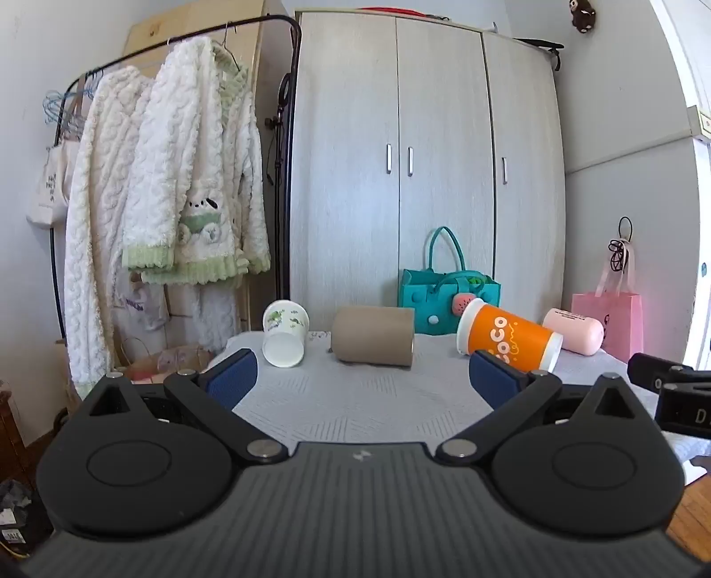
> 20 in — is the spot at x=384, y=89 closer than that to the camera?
No
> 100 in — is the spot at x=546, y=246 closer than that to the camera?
Yes
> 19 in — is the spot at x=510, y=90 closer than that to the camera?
No
